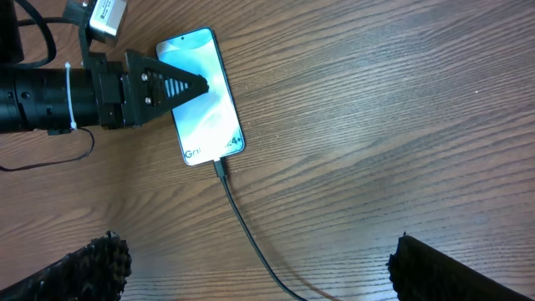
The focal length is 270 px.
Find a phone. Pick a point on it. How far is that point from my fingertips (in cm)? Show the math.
Where the fingertips would meet: at (264, 249), depth ≈ 9.5 cm
Phone: at (209, 130), depth ≈ 34.0 cm
Forward = object depth - fingertip depth = 34.0 - 9.5 = 24.5 cm
Right of the fingertips ≈ -6.9 cm
Down from the fingertips ≈ -5.9 cm
Straight-line distance = sqrt(forward^2 + right^2 + down^2) = sqrt(24.5^2 + (-6.9)^2 + (-5.9)^2) = 26.1 cm
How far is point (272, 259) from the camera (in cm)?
33.0
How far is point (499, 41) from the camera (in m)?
0.242
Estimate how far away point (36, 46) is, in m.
0.451
